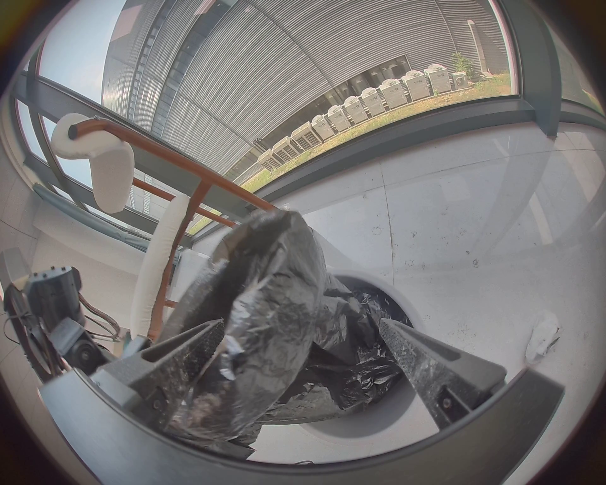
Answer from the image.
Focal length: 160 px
How far from the camera would you say pixel (204,149) is, in cm?
67.5 cm or so.
is the camera less than 81 cm away from pixel (432,133)
Yes
How far back from the lens is pixel (414,292), in cm?
Estimated at 32.2 cm.
From this vantage point, how far off is pixel (352,198), in cm?
Roughly 53.2 cm.
